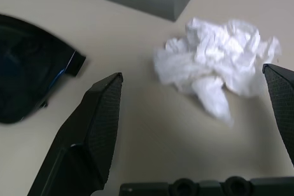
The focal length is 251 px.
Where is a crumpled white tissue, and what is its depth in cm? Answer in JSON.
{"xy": [219, 63], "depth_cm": 13.4}
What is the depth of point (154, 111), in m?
0.134
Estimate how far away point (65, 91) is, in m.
0.142
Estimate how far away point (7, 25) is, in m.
0.145
